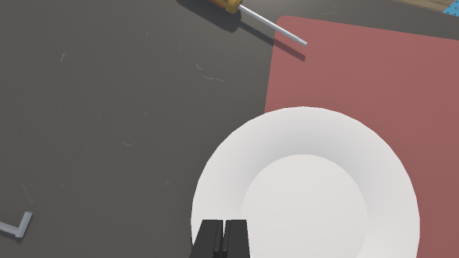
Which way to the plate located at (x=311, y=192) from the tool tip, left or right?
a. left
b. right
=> b. right
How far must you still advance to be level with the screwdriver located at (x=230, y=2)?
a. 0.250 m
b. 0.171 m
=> a. 0.250 m
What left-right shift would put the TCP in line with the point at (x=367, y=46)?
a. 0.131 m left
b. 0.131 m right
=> b. 0.131 m right
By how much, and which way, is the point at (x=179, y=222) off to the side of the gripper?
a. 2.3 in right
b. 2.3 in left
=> b. 2.3 in left
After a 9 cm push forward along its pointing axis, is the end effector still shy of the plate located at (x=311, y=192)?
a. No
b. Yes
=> b. Yes
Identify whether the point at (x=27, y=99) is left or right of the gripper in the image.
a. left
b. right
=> a. left
